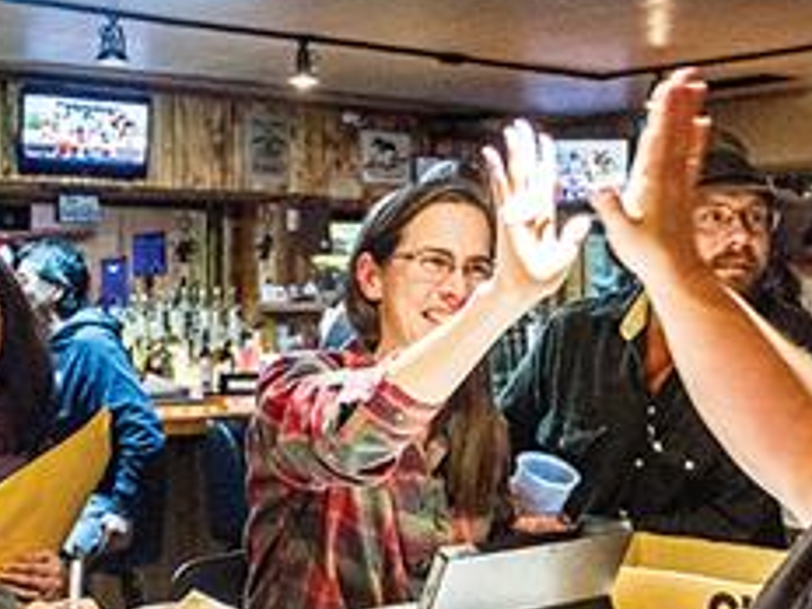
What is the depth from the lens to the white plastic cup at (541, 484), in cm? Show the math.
Opposite edges: (509, 480), (580, 480)
True size parallel to the image plane ~ 13.1 cm
Apparent size = 580 - 509 = 71 px
Focal length ~ 1360 px
Depth = focal length * true size / apparent size = 1360 * 13.1 / 71 = 250.9 cm
